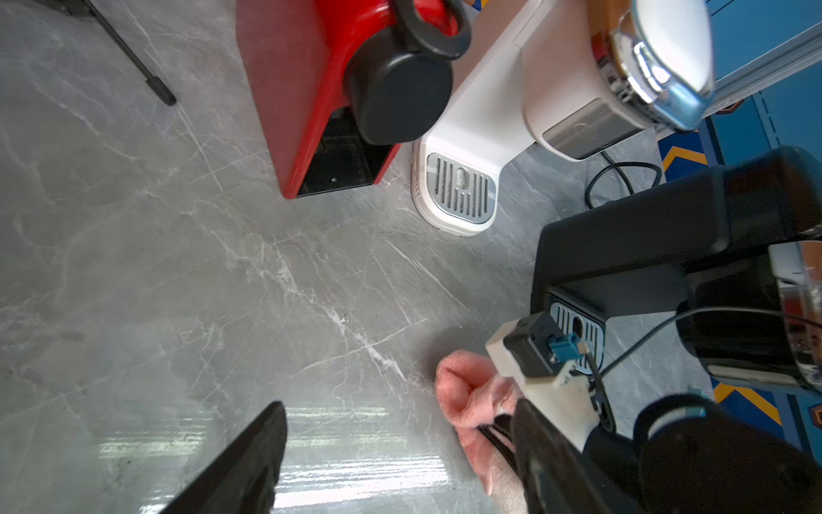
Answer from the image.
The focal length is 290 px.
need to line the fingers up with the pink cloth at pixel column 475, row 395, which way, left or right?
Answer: right
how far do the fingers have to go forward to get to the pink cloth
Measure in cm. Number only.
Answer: 11.0
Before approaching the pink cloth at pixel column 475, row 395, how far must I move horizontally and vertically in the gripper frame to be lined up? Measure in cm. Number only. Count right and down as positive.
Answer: 6.5, 13.1
